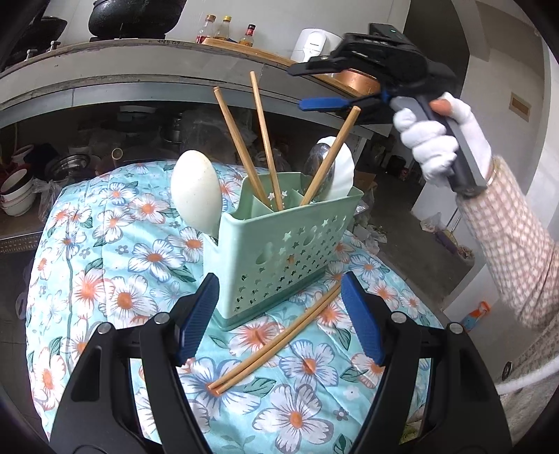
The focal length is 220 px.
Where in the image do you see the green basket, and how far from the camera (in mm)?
[279, 244], 179 mm

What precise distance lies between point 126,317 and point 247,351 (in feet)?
0.414

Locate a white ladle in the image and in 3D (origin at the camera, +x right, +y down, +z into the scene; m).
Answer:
(344,171), at (0.065, -0.052, 0.209)

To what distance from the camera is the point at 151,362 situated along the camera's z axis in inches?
2.00

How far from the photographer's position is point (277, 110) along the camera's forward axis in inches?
18.90

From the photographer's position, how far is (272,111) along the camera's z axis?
477mm

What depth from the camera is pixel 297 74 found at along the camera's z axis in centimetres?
18.1

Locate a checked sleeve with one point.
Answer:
[516,244]

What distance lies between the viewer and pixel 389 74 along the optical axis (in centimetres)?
15.1

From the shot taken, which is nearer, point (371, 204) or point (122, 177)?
point (122, 177)

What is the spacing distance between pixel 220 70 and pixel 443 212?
2.738 metres

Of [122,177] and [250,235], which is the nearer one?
[250,235]

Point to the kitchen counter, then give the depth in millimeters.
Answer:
(139, 73), 231 millimeters

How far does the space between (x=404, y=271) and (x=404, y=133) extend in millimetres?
1445

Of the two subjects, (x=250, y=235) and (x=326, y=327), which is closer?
(x=250, y=235)

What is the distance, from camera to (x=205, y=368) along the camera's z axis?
0.155 metres

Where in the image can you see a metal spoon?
[317,162]

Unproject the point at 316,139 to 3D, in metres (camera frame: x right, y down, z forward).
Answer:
(0.132, -0.312, 0.757)

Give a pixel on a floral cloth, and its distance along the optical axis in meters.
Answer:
(104, 262), 0.191 meters

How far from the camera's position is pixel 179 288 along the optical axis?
0.710 ft

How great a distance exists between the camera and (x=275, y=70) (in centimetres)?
36.6

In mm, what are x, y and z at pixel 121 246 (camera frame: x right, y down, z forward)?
(-204, 30, 217)

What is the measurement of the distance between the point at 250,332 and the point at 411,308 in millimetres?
277
